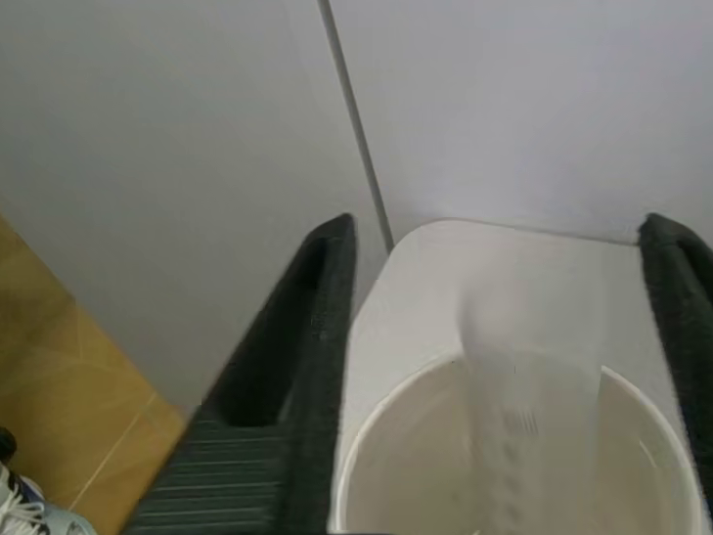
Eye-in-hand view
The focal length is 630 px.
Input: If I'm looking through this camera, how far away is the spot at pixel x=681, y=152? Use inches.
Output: approximately 9.8 inches
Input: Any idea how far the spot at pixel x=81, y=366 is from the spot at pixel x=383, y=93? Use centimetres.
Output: approximately 127.0 centimetres
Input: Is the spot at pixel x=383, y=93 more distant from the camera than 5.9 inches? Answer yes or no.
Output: yes
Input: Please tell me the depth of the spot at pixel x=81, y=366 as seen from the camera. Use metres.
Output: approximately 1.397 metres
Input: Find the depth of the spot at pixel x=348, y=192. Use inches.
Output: approximately 14.7 inches
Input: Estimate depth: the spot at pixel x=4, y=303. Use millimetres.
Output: approximately 1588 millimetres
